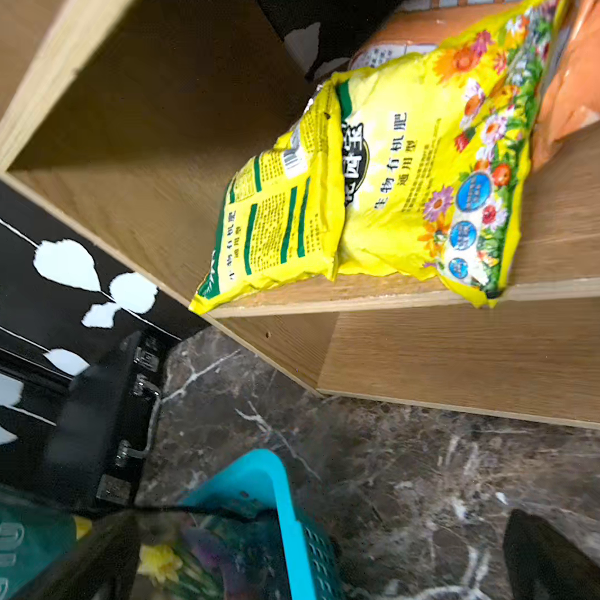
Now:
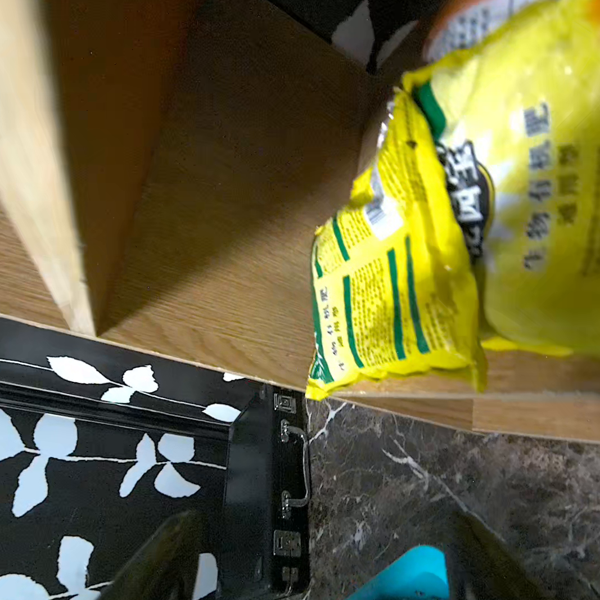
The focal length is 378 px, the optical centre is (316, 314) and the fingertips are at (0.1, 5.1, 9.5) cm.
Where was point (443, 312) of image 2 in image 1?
[320, 227]
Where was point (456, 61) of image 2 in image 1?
[366, 72]
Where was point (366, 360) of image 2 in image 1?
[255, 266]
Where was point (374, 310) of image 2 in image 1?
[271, 230]
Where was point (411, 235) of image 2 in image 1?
[311, 176]
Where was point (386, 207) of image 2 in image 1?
[299, 154]
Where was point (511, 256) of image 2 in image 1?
[369, 201]
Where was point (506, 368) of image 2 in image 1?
[349, 284]
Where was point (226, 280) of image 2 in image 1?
[145, 181]
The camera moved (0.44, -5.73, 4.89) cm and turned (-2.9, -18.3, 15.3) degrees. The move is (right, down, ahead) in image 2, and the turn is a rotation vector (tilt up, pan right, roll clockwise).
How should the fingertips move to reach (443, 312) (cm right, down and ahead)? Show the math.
Match in image 1: (320, 227)
Lens distortion: small
With the camera's turn undone = (320, 227) rotated by (2.9, 18.3, -15.3) degrees = (417, 188)
Disparity in y = 188 - 312 = -124 px
Pixels from centre = 188 - 314 = -126 px
Depth = (focal length * move down - pixels from centre * move ahead) / disparity = (378 * (-5.73) - (-126) * 4.89) / (-124) = (-2165.94 - (-616.14)) / (-124) = -1549.8 / (-124) = 12.5 cm
Right of the camera = (x - centre x) * depth / focal length = (443 - 316) * 12.5 / 378 = 4.2 cm
Down from the camera = (y - centre y) * depth / focal length = (312 - 314) * 12.5 / 378 = -0.1 cm
Offset = (right, down, depth) - fingertips = (4.2, -0.1, 12.5) - (0.1, 5.1, 9.5) = (4.1, -5.2, 3.0) cm
Between the fingers? no
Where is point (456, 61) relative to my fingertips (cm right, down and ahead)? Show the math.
Match in image 1: (366, 72)
Lens distortion: small, but non-square pixels can throw off triangulation
Depth by eye ≈ 13.0 cm
Right of the camera ≈ 4.8 cm
Down from the camera ≈ -8.1 cm
Offset = (right, down, depth) - fingertips = (4.8, -8.1, 13.0) - (0.1, 5.1, 9.5) = (4.7, -13.2, 3.5) cm
Between the fingers? no
